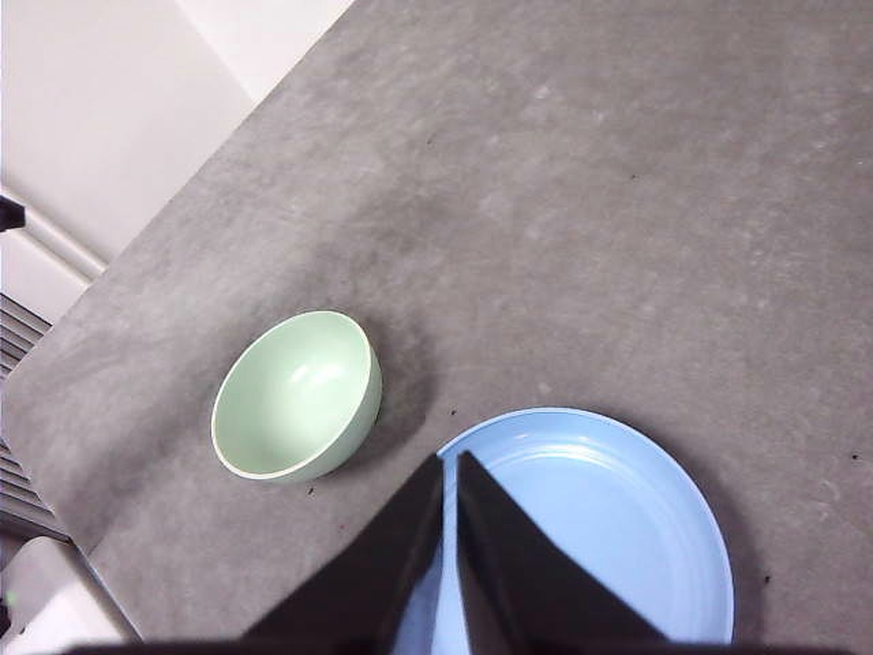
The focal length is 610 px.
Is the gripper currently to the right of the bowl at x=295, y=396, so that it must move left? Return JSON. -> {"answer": true}
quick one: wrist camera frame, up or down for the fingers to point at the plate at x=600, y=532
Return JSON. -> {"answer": "down"}
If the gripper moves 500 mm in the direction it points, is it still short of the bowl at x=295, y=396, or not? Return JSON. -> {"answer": false}
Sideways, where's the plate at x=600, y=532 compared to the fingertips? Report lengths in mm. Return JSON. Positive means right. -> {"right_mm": 87}
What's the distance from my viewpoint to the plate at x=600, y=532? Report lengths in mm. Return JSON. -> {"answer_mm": 354}
